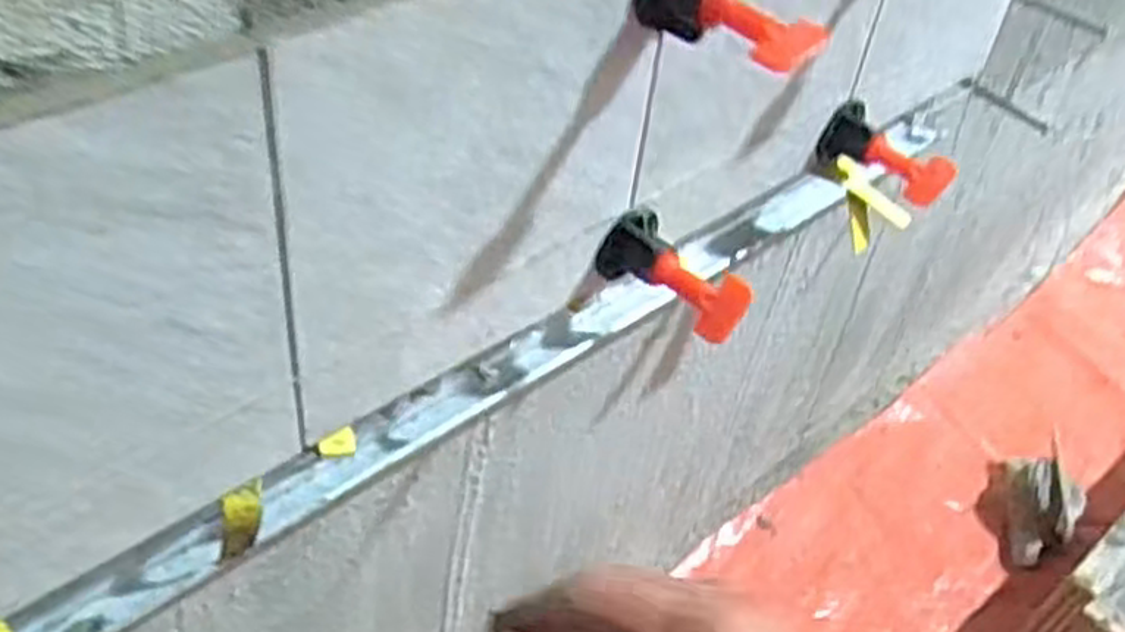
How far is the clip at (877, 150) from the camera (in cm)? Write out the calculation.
Edges: (827, 121), (940, 196)
Real size ≈ 6.3 cm
Apparent size = √((940 − 827)² + (196 − 121)²) = 136 px
Focal length ≈ 1050 px
Depth = focal length × real size ÷ apparent size = 1050 × 6.3 ÷ 136 = 48.6 cm
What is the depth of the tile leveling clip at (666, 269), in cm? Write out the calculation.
Edges: (608, 231), (745, 314)
Real size ≈ 6.2 cm
Apparent size = √((745 − 608)² + (314 − 231)²) = 160 px
Depth = focal length × real size ÷ apparent size = 1050 × 6.2 ÷ 160 = 40.7 cm
